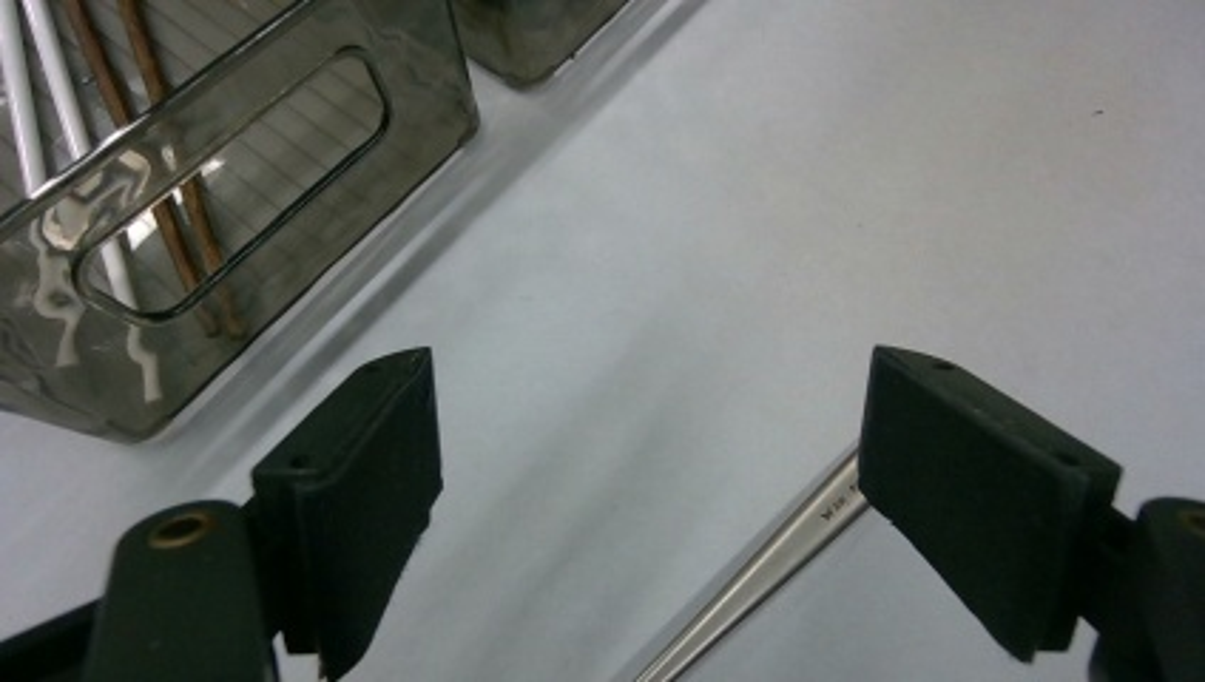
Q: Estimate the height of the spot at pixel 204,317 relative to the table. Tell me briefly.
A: It's 2.6 centimetres up.
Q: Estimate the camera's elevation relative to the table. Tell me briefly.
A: The camera is at 17.2 centimetres.
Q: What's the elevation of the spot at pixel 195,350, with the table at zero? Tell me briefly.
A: Its height is 1.9 centimetres.
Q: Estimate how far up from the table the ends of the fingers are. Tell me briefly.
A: The drop is 6.5 centimetres.
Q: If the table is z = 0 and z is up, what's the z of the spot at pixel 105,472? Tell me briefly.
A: It's 0.0 centimetres up.
